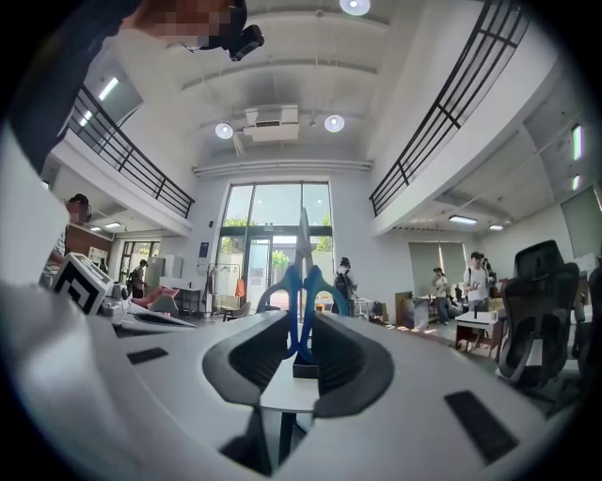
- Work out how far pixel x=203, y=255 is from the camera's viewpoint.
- Depth: 3.80 m.
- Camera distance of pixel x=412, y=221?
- I'd estimate 3.49 m.
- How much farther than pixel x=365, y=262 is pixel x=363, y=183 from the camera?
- Roughly 0.72 m.
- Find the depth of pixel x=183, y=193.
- 3.70 m from the camera.
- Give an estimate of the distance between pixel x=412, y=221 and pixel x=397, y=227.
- roughly 0.58 m
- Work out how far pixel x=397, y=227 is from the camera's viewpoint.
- Close to 4.02 m.
